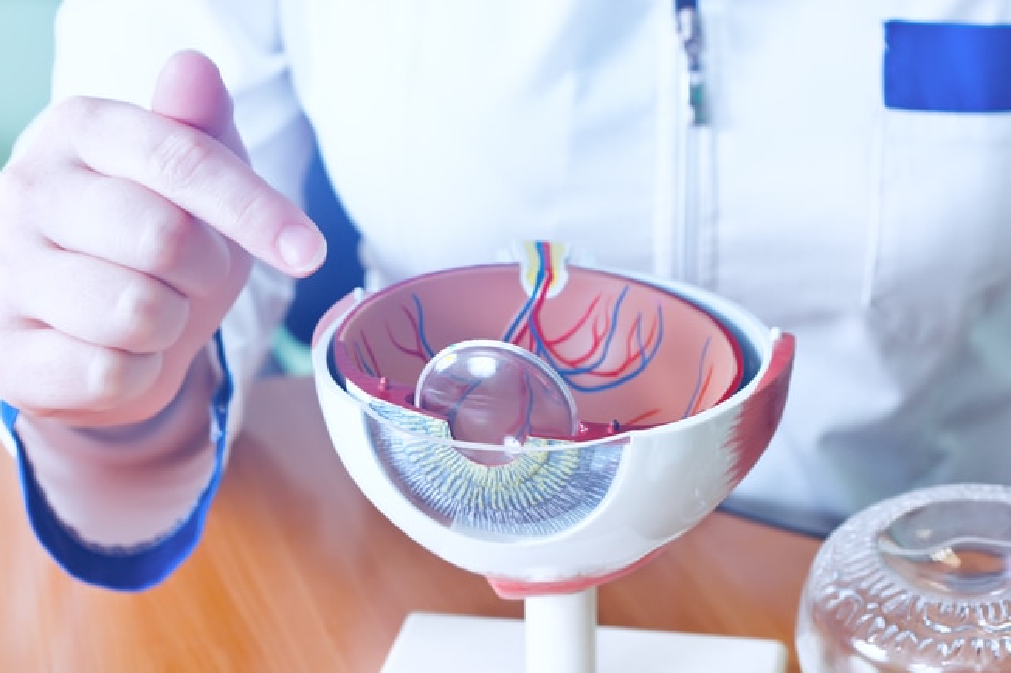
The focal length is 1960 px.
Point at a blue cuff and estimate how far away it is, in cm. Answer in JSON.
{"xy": [124, 559], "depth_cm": 66.8}
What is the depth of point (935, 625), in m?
0.562
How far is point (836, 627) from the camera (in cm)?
57.7
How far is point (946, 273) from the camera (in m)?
0.750
